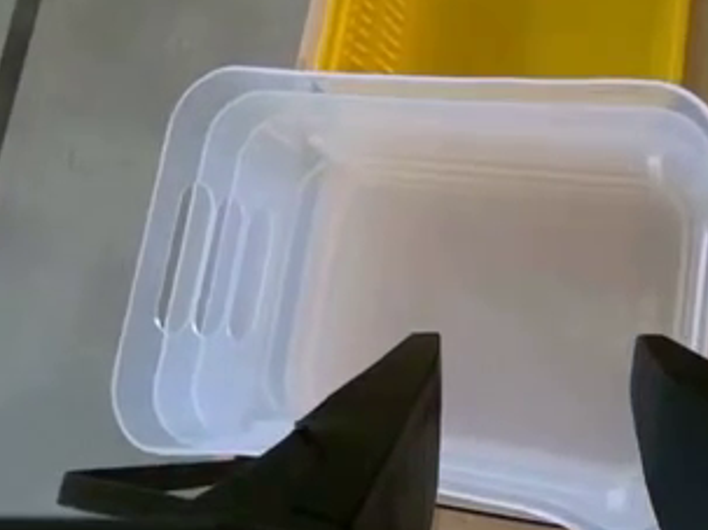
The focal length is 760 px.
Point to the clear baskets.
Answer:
(456, 257)

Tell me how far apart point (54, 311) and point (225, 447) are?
132.5cm

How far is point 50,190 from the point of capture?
162.2 centimetres

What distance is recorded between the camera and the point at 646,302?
331 millimetres

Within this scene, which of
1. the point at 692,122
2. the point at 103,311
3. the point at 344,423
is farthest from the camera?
the point at 103,311

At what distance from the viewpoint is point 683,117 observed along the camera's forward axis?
232mm

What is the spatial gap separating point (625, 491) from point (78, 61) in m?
1.58

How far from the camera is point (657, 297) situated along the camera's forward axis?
0.33 meters

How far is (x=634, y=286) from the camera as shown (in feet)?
1.10

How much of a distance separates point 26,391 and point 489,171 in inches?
55.16

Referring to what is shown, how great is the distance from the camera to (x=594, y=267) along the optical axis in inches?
13.50

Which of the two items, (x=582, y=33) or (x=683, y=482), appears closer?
(x=683, y=482)

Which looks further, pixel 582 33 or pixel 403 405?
pixel 582 33

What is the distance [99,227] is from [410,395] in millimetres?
1549

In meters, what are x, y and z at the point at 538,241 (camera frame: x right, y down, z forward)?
(0.089, -0.011, 0.356)

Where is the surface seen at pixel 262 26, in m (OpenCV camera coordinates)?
(-0.168, -0.455, 1.477)

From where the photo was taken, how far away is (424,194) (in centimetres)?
38.5

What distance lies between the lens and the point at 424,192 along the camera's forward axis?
1.263 feet
